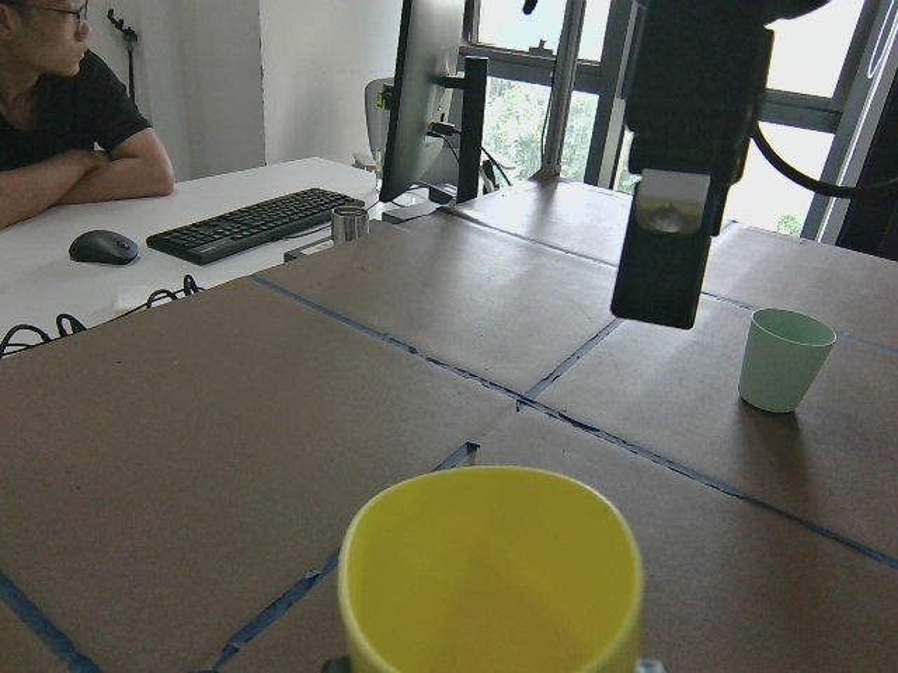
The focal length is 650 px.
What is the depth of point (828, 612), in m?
0.426
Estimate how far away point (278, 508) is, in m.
0.468
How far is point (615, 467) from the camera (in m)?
0.540
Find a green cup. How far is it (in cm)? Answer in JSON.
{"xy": [790, 344], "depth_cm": 59.3}
